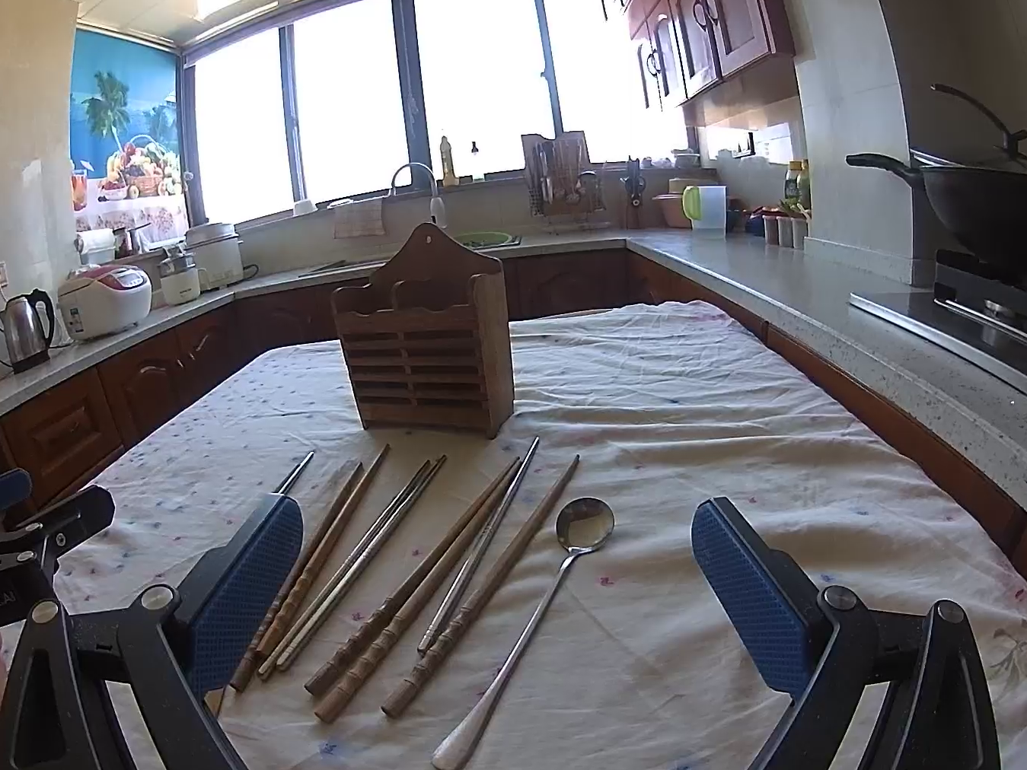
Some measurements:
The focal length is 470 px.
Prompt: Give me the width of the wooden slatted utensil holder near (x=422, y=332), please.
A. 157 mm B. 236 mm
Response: A.

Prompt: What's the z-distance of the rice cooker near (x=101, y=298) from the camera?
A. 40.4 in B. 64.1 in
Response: A.

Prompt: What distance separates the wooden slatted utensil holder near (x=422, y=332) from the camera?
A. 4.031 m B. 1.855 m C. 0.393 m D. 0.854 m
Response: C.

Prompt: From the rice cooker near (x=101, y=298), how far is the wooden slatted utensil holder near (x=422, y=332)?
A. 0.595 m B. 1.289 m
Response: B.

